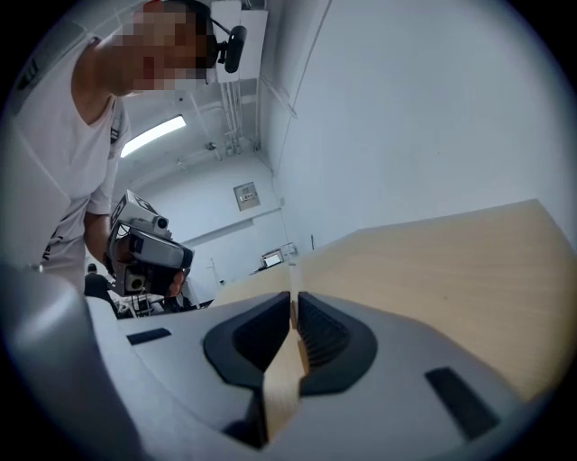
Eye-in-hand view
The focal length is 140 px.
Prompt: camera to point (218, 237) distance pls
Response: 2.59 m

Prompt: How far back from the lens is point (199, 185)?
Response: 2.51 m

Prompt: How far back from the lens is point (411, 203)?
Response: 0.52 m

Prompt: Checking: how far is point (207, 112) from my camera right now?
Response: 1.62 m

